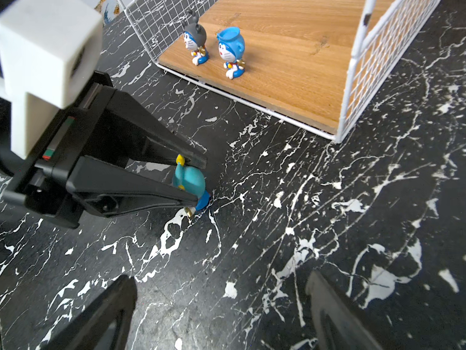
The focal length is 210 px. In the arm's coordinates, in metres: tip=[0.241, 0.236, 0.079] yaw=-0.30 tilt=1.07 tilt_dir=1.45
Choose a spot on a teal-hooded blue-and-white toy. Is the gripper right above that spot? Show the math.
Teal-hooded blue-and-white toy: pixel (232, 45)
Where the gripper would land: (253, 295)
Error right in the image ~ 0.003 m
Error up in the image ~ 0.206 m
Image right, in the arm's axes = (cos(yaw), sin(yaw)) = (cos(-0.30), sin(-0.30)) = (0.955, -0.296)
Image up, in the arm's axes = (-sin(yaw), cos(yaw)) = (0.296, 0.955)
Move = error right * image right + error up * image up = 0.003 * (0.955, -0.296) + 0.206 * (0.296, 0.955) = (0.064, 0.196) m
New position = tip + move = (0.241, 0.236) + (0.064, 0.196) = (0.305, 0.432) m
Distance to move = sqrt(0.064**2 + 0.196**2) = 0.206 m
Lined up (within 0.02 m)? 0.206 >= 0.02, so no
